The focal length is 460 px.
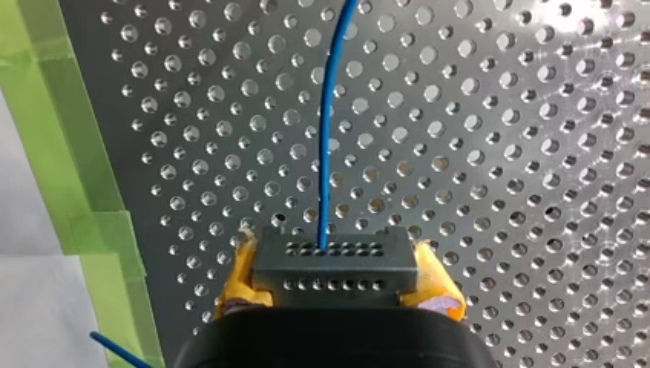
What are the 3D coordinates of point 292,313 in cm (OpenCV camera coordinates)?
(-0.6, 2.1, 8.2)

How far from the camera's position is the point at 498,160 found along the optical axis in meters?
0.26

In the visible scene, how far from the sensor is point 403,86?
25.5 centimetres

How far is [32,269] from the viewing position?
0.31 metres

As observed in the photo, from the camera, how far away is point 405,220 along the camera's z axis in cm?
27.8

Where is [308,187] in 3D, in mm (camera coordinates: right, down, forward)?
(-11, -6, 277)

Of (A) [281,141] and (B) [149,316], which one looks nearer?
(A) [281,141]

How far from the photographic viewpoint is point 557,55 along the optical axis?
0.24m

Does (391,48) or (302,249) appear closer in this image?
(302,249)

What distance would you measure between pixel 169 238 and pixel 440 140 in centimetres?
17.7

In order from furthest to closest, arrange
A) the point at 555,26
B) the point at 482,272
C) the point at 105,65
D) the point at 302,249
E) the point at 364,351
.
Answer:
1. the point at 482,272
2. the point at 105,65
3. the point at 555,26
4. the point at 302,249
5. the point at 364,351

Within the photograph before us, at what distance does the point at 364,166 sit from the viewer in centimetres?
27.0

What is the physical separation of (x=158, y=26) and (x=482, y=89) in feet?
0.59

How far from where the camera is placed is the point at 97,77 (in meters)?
0.27

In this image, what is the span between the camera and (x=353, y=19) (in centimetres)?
24.6

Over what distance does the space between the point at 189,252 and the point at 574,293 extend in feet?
0.79

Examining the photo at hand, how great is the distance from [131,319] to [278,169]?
0.15 meters

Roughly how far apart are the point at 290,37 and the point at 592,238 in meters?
0.21

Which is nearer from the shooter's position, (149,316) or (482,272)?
(482,272)

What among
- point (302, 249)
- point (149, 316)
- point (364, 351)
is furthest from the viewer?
point (149, 316)

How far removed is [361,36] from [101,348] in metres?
0.27

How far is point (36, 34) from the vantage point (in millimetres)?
261

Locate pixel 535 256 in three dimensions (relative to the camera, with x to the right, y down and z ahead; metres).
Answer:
(0.126, 0.036, 0.279)
